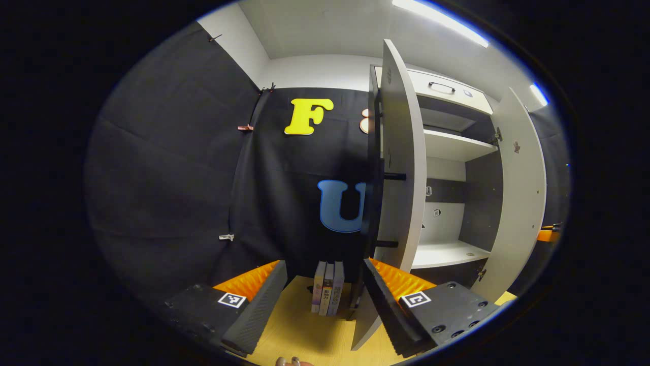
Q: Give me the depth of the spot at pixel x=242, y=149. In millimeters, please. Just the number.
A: 813
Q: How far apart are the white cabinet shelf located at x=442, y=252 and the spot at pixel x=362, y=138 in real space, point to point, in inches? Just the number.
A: 32.2
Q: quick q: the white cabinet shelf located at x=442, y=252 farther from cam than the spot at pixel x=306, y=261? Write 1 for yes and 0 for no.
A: 0
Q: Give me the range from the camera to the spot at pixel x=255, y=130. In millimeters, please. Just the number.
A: 869
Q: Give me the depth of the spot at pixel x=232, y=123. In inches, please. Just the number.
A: 27.2
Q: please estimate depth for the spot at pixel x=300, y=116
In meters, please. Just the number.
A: 0.930
